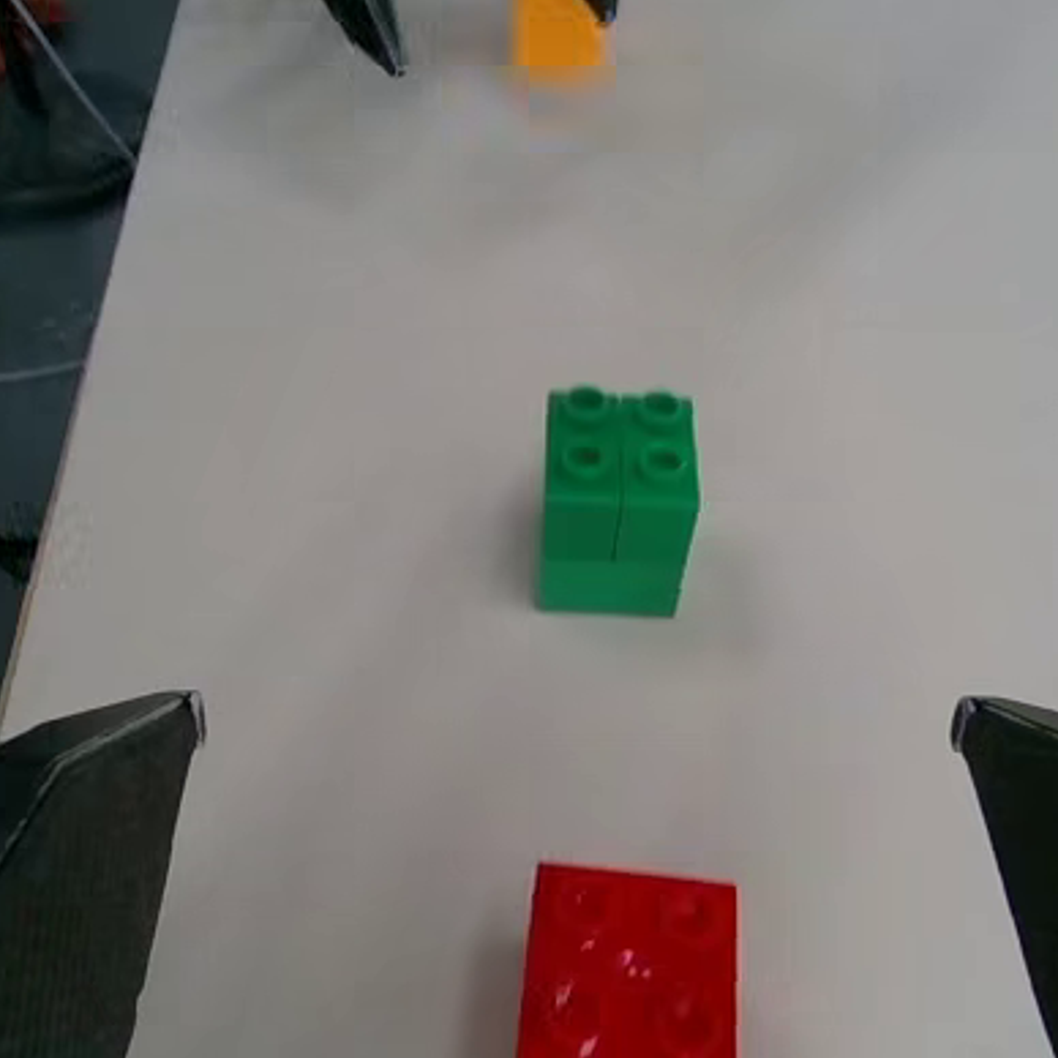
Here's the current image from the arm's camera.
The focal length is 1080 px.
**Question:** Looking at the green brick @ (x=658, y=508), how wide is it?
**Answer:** 1.4 centimeters.

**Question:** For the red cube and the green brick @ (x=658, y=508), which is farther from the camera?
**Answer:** The green brick.

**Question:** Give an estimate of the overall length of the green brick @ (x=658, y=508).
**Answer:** 3.4 centimeters.

